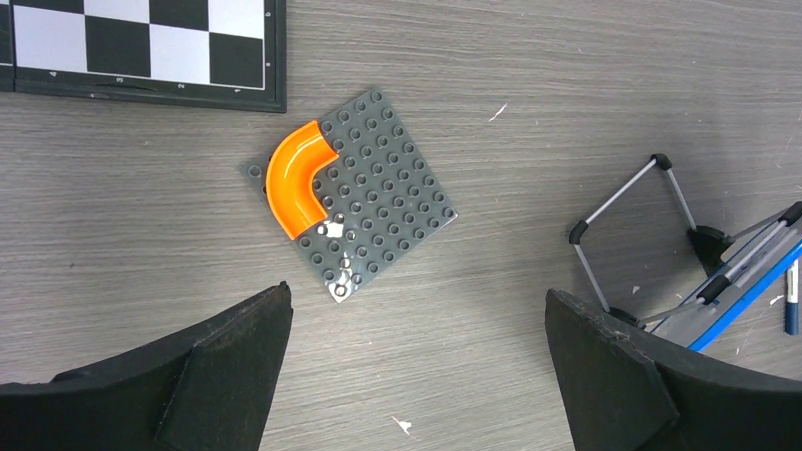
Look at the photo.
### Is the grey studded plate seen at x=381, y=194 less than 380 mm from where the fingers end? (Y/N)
Y

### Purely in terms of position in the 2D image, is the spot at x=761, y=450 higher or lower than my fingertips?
lower

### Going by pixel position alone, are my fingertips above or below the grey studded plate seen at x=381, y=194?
below

